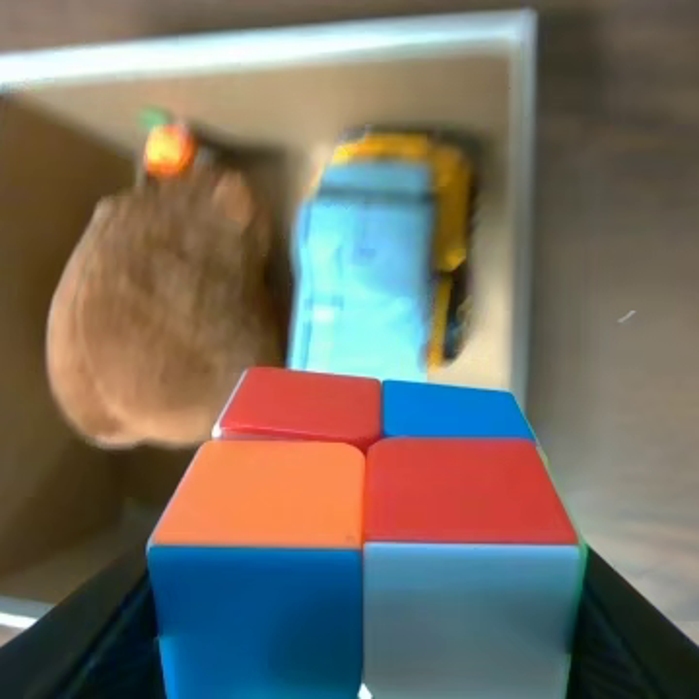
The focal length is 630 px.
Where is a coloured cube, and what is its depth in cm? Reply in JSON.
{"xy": [255, 544], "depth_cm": 7.1}
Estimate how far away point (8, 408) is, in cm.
22.6
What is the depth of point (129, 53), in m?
0.20
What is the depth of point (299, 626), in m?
0.07
